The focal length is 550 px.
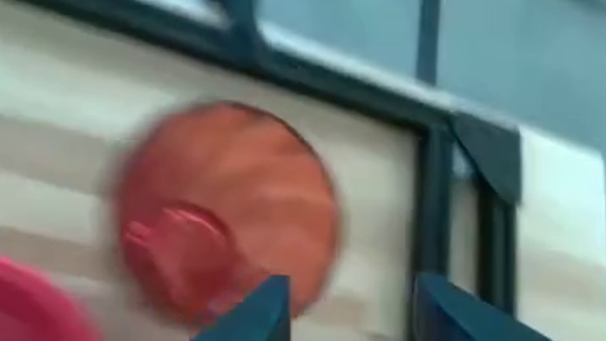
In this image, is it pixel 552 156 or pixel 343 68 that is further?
pixel 552 156

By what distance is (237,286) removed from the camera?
1.009 feet

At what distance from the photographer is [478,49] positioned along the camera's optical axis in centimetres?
171.7

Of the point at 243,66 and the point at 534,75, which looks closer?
the point at 243,66

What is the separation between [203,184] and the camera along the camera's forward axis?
32.2cm

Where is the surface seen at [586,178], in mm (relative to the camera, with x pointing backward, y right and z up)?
(-473, 244, -7)

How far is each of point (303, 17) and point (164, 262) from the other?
50.85 inches

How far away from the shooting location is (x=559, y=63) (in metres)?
1.851

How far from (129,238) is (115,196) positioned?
0.028 m

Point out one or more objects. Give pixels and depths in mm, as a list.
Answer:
- orange-red cup (227, 227): 317 mm

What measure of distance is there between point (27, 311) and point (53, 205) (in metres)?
0.061

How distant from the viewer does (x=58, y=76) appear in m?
0.322

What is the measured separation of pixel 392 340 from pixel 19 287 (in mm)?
220

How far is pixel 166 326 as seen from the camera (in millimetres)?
298

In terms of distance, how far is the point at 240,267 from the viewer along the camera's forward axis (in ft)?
1.025

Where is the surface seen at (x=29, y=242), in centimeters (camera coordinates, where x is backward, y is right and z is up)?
(-28.6, -14.4, -3.8)

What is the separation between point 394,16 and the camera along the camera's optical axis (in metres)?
1.636
